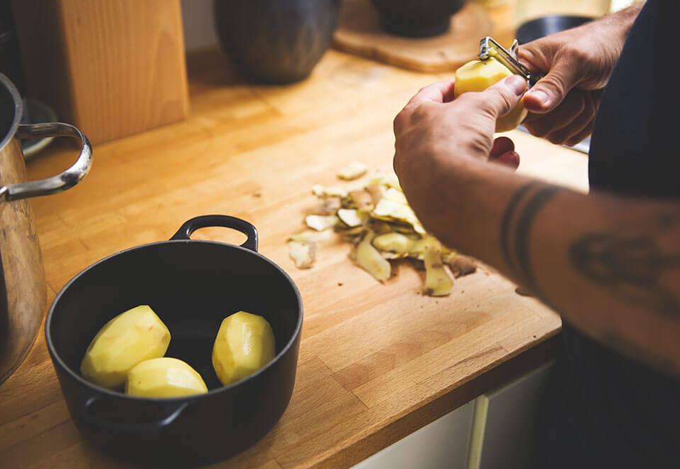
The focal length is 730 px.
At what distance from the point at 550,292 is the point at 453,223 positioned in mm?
90

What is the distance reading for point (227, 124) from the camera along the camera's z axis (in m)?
1.11

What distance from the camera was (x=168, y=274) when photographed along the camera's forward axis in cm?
67

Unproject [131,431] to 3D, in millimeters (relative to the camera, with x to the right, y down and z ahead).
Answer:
(-144, 136, 505)

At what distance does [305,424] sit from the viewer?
63cm

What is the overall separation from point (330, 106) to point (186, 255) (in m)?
0.57

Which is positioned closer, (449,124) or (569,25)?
(449,124)

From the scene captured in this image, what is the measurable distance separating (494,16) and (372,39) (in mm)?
340

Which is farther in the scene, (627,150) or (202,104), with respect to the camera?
(202,104)

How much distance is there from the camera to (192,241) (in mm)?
652

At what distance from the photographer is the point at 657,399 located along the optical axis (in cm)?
65

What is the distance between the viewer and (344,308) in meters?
0.77

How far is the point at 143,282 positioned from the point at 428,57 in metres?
0.79

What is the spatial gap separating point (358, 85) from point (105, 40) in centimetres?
43

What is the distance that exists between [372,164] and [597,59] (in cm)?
35

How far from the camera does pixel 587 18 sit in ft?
4.08

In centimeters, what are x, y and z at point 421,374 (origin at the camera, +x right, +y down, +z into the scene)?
(8, 13, 69)

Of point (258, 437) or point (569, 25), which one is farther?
point (569, 25)

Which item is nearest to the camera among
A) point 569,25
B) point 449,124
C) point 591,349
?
point 449,124

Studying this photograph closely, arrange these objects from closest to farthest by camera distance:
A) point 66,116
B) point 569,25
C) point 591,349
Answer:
point 591,349, point 66,116, point 569,25

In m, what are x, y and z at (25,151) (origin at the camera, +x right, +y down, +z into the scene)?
(-0.41, -0.11, 0.95)

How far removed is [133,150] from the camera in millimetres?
1043

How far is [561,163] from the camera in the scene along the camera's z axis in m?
1.02
